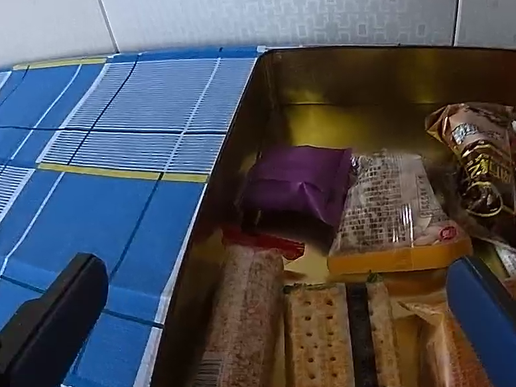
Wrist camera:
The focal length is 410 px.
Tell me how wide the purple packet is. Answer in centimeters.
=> Roughly 3.9 cm.
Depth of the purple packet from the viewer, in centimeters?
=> Roughly 21.9 cm.
